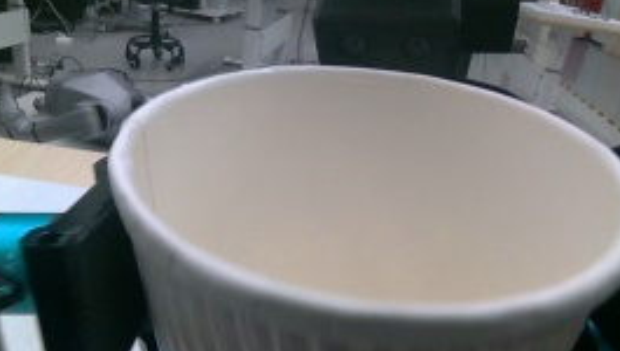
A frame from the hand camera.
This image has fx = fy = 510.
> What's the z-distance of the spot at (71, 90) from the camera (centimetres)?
Approximately 181.9 centimetres.
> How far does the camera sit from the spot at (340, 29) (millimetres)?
I'd say 144 millimetres.
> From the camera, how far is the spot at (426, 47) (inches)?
I'd estimate 5.6 inches.
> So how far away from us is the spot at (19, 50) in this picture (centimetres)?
Approximately 244.1 centimetres.
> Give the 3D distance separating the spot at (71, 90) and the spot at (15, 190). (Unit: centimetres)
I'd say 152.5 centimetres.
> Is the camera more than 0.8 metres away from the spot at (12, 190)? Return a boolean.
False
